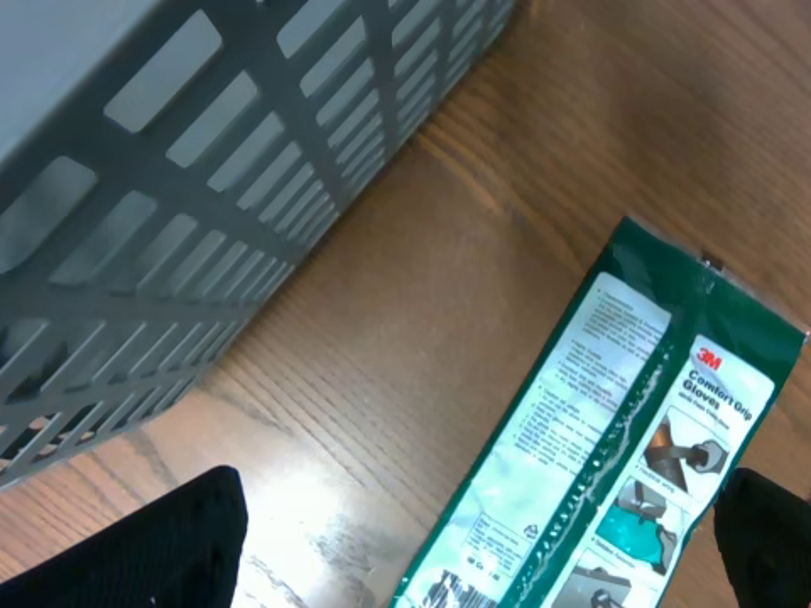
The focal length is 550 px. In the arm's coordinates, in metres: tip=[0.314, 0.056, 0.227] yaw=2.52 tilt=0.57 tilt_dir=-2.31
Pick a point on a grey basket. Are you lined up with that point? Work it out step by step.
Grey basket: pixel (205, 119)
Going straight down, the gripper lands at: (443, 405)
Error right in the image ≈ -0.058 m
Error up in the image ≈ 0.076 m
Image right, in the arm's axes = (cos(yaw), sin(yaw)) = (cos(2.52), sin(2.52)) = (-0.813, 0.582)
Image up, in the arm's axes = (-sin(yaw), cos(yaw)) = (-0.582, -0.813)
Move = error right · image right + error up · image up = -0.058 · (-0.813, 0.582) + 0.076 · (-0.582, -0.813) = (0.003, -0.096) m
Target = tip + move = (0.314, 0.056) + (0.003, -0.096) = (0.317, -0.040) m
Distance to move = √(0.003² + (-0.096)²) = 0.096 m
Lined up (within 0.02 m)? 0.096 ≥ 0.02, so no
